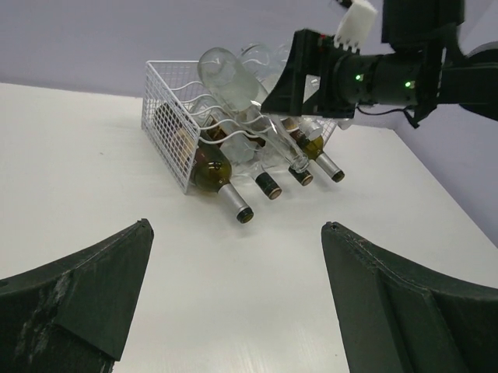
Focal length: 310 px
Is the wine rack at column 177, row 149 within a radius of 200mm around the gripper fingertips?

no

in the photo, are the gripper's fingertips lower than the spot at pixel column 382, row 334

no

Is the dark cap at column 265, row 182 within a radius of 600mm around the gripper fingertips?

yes

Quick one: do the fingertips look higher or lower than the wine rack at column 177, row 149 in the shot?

lower

